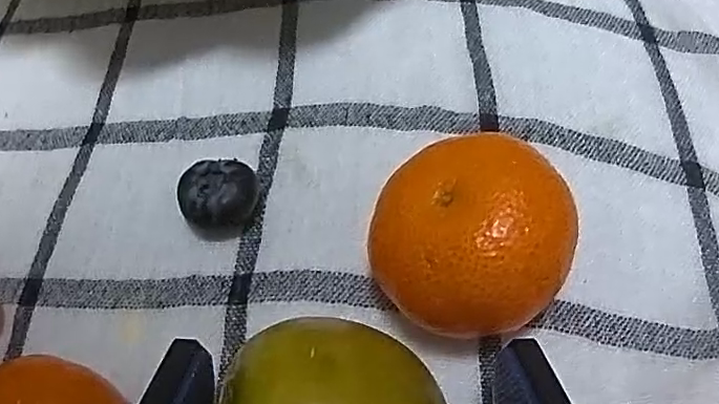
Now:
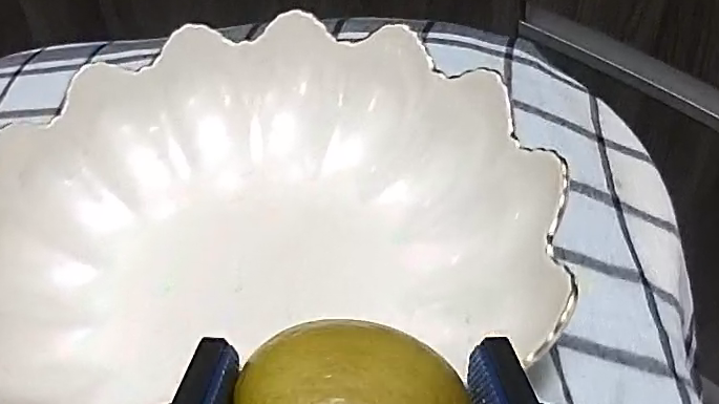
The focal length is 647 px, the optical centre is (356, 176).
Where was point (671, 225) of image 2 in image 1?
out of view
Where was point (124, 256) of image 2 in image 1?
out of view
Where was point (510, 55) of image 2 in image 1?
out of view
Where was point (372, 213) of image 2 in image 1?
out of view
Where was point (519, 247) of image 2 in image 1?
out of view
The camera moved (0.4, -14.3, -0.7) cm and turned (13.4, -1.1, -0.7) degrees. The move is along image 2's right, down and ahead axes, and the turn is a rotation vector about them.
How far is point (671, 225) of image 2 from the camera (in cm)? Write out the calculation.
Same point in image 1: out of view, so can't triangulate
Depth ~ 32.1 cm
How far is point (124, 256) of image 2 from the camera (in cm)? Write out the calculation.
Same point in image 1: out of view, so can't triangulate
Depth ~ 32.2 cm
